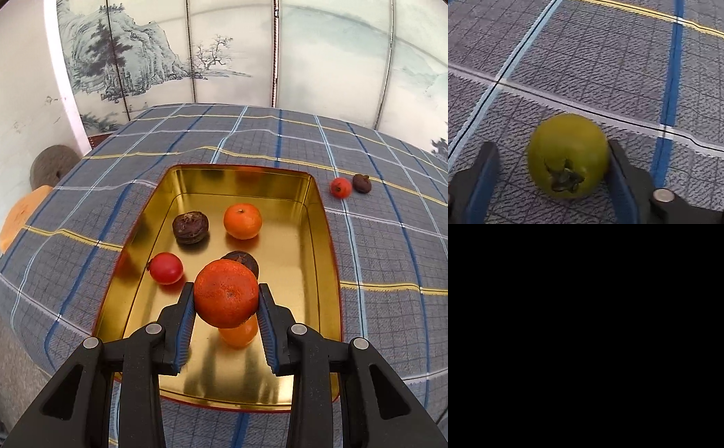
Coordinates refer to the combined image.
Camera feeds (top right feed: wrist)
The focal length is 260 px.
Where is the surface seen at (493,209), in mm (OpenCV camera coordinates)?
(-43, 49, 114)

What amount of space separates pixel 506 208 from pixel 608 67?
0.11m

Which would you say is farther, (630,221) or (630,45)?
(630,45)

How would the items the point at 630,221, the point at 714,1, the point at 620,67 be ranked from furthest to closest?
the point at 714,1, the point at 620,67, the point at 630,221

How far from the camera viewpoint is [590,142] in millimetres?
107

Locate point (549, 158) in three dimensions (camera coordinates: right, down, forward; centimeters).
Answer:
(-1.4, 1.9, 10.1)

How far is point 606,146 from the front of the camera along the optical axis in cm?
11.4

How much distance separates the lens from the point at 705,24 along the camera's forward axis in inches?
7.85

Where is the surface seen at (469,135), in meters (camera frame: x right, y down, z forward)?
(-0.065, 0.014, 0.134)

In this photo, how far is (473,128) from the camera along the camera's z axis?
0.14m

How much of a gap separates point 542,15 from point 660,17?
3.87 inches

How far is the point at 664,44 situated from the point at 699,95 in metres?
0.05

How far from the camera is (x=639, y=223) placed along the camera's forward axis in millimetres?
75

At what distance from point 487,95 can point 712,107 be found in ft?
0.46

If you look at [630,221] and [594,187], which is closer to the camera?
[630,221]

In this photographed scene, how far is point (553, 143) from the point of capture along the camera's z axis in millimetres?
102

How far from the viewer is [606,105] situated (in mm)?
150

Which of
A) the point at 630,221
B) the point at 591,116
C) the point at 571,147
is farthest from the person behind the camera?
the point at 591,116

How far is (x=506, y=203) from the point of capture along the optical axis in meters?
0.12

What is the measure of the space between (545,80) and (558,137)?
0.06 metres

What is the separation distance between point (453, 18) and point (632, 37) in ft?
0.50

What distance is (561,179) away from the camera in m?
0.10
